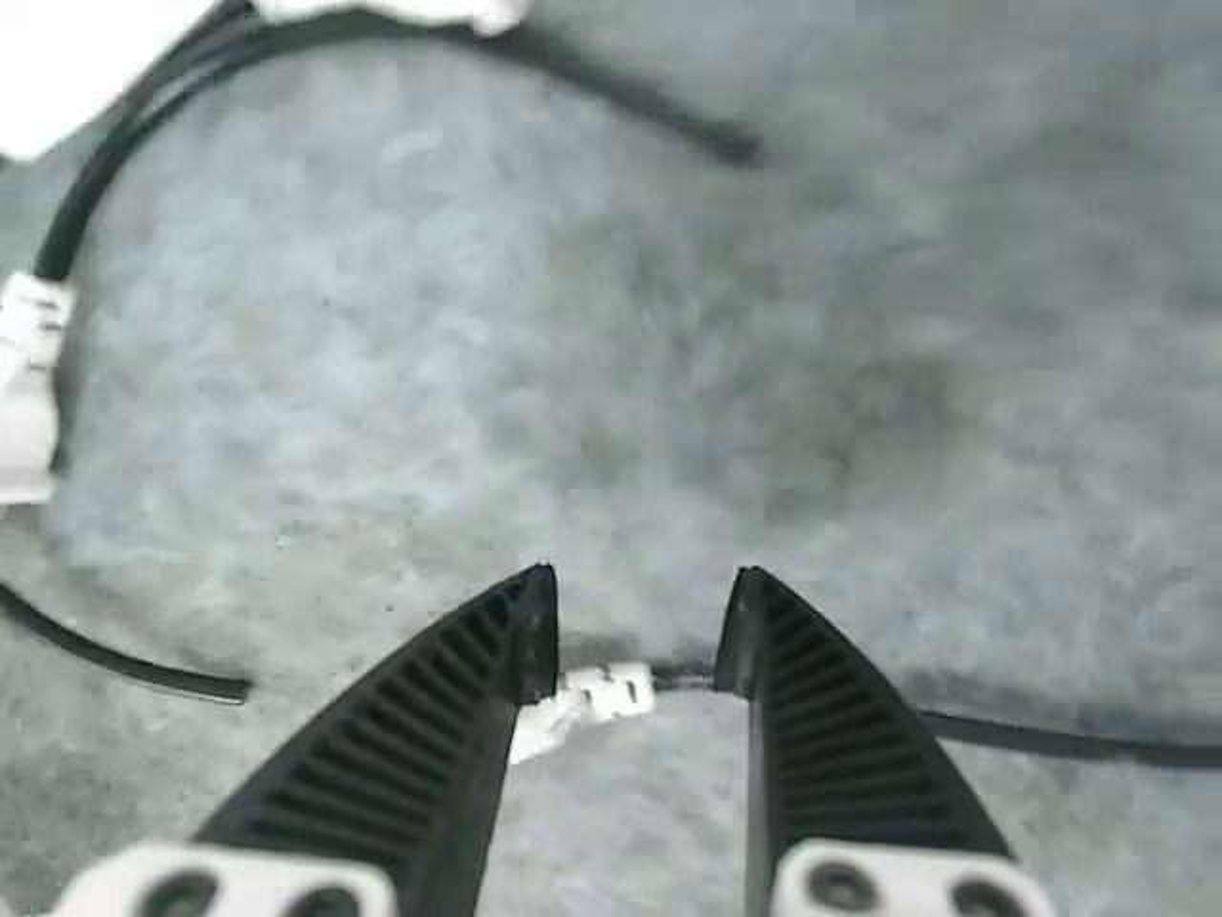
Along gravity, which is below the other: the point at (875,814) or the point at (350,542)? the point at (350,542)
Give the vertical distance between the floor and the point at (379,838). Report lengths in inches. around 2.6in
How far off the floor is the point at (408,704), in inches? around 1.9in
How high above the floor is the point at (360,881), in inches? around 3.0in
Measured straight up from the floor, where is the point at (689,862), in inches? around 0.0in
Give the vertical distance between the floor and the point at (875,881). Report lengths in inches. around 2.7in
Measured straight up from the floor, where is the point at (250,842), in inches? around 2.8in
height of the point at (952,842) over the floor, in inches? around 2.4in
